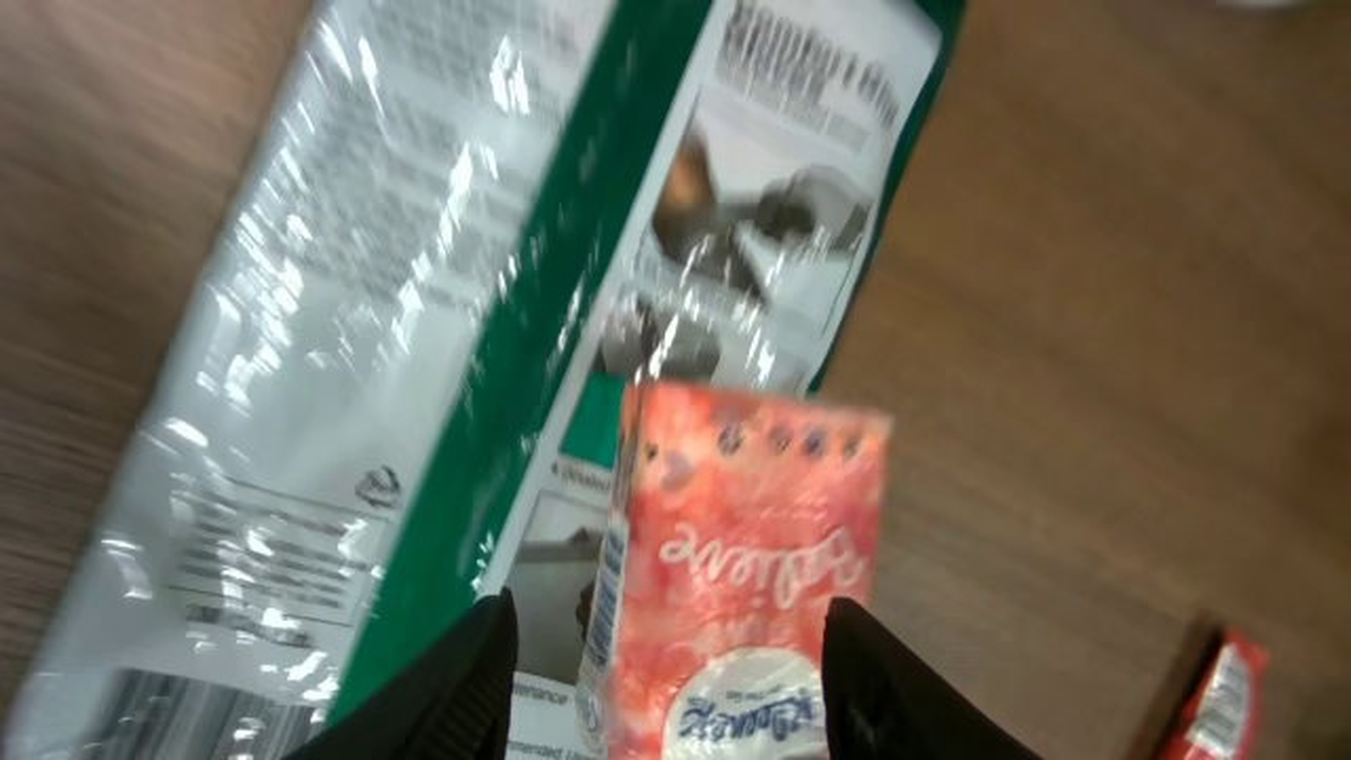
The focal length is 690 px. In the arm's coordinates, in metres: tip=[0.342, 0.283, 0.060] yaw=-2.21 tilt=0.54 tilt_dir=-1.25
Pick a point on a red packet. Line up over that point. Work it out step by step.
Red packet: at (744, 535)
Where the gripper would land: (612, 569)
Error right in the image ≈ 0.024 m
Error up in the image ≈ 0.006 m
Image right, in the arm's axes = (cos(yaw), sin(yaw)) = (cos(-2.21), sin(-2.21)) = (-0.597, -0.803)
Image up, in the arm's axes = (-sin(yaw), cos(yaw)) = (0.803, -0.597)
Move = error right × image right + error up × image up = 0.024 × (-0.597, -0.803) + 0.006 × (0.803, -0.597) = (-0.010, -0.023) m
Target = tip + move = (0.342, 0.283) + (-0.010, -0.023) = (0.332, 0.260) m
Distance to move = √((-0.010)² + (-0.023)²) = 0.025 m
Lined up to begin with (within 0.02 m)? 0.025 ≥ 0.02, so no
